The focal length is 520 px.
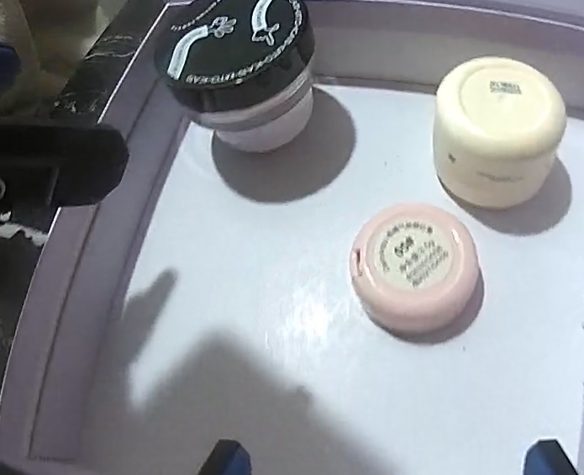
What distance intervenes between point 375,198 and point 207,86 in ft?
0.293

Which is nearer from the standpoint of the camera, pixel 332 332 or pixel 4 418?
pixel 4 418

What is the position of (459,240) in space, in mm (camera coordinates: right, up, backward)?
(63, -1, -189)

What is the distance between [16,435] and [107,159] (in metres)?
0.129

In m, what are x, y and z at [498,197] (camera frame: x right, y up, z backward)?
(0.085, 0.018, -0.202)

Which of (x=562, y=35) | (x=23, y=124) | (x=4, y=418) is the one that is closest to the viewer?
(x=23, y=124)

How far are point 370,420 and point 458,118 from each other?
121 millimetres

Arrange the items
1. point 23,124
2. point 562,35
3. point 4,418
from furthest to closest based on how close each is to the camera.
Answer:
1. point 562,35
2. point 4,418
3. point 23,124

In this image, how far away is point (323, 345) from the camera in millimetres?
206

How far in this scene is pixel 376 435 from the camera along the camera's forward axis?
0.186 m

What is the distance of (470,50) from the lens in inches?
8.66

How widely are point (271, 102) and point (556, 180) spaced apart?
0.132m

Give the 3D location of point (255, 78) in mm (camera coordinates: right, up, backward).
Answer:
(-15, 60, -191)

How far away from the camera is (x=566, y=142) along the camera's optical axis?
22.2 centimetres

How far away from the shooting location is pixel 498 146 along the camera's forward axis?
0.579 feet

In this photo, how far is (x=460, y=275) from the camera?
184mm

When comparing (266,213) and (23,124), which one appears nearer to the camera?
(23,124)

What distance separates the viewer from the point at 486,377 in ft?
0.610

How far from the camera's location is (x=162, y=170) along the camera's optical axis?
0.262 m

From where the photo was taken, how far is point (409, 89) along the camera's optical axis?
252 mm

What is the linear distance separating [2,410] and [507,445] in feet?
0.641

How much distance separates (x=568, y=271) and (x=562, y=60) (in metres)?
0.098

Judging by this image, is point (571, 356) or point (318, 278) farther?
point (318, 278)
